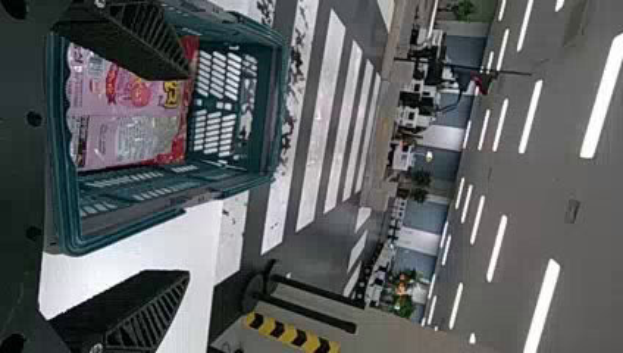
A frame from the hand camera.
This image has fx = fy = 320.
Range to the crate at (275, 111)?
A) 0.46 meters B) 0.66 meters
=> A)
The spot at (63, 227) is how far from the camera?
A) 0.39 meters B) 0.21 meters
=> B)
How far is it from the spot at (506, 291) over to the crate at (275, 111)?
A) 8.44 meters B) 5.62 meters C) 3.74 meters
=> B)
